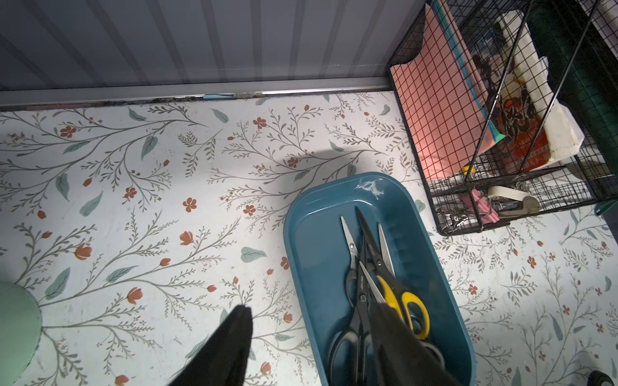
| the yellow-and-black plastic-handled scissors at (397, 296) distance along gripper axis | 123mm |
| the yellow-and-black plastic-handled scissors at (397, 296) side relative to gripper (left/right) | right |
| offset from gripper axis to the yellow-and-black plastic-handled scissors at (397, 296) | right by 111mm and down by 141mm |
